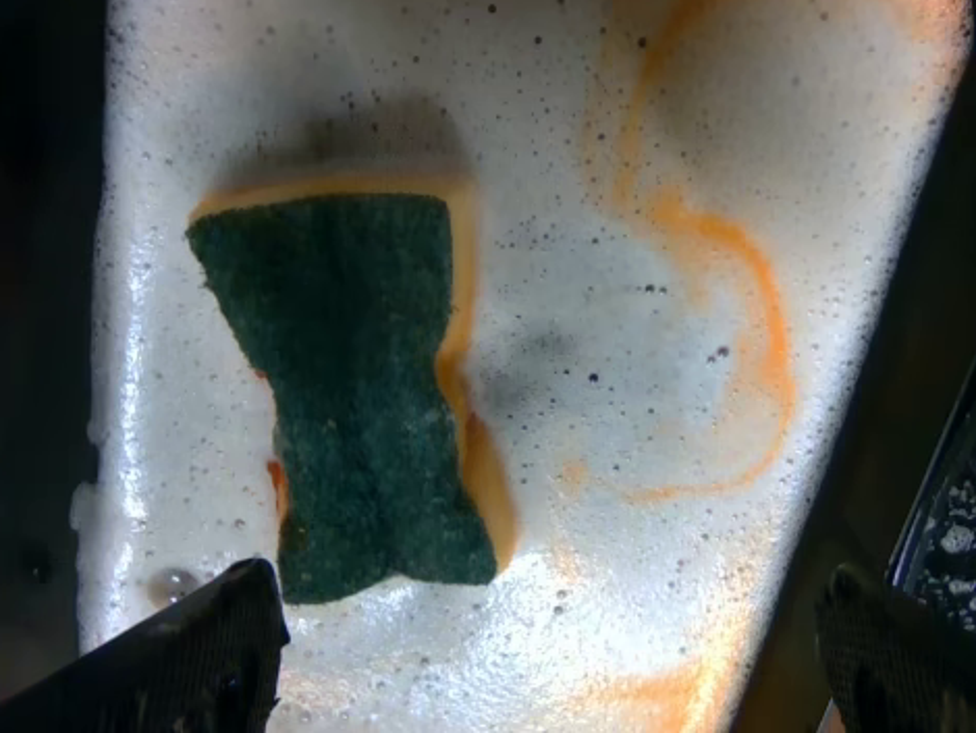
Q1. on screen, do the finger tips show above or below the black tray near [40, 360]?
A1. Below

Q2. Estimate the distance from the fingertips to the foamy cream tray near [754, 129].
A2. 11.6 cm

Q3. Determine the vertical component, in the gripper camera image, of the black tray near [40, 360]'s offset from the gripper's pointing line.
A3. 0.4 cm up

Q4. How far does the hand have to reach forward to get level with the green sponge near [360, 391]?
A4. 4.9 cm

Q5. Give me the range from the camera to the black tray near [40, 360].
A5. 15.5 cm

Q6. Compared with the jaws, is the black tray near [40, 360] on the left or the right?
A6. Left

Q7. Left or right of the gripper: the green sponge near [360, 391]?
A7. Left

